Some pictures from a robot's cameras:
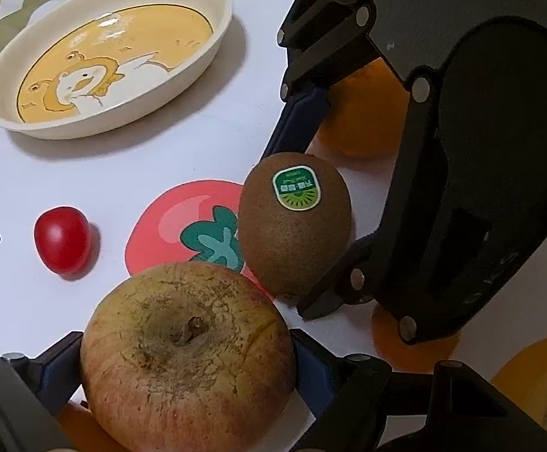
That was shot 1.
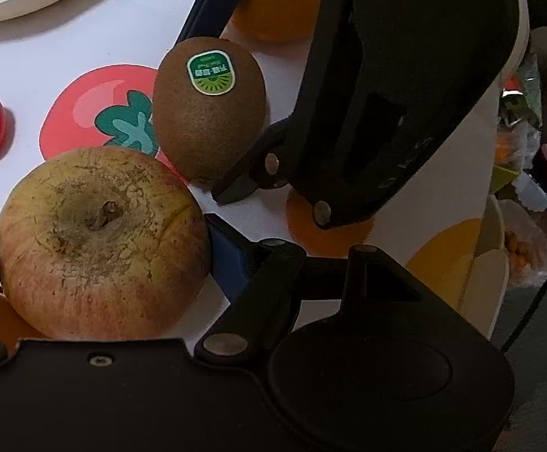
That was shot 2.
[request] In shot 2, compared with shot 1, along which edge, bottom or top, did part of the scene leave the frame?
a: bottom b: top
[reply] b
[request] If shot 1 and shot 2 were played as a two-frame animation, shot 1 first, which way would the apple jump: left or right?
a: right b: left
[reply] b
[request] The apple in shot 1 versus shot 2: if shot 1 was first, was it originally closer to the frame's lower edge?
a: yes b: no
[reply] a
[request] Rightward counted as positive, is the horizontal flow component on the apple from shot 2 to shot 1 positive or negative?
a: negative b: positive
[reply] b
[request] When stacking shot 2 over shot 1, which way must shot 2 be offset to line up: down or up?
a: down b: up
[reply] a
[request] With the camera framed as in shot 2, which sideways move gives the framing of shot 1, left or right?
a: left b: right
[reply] a
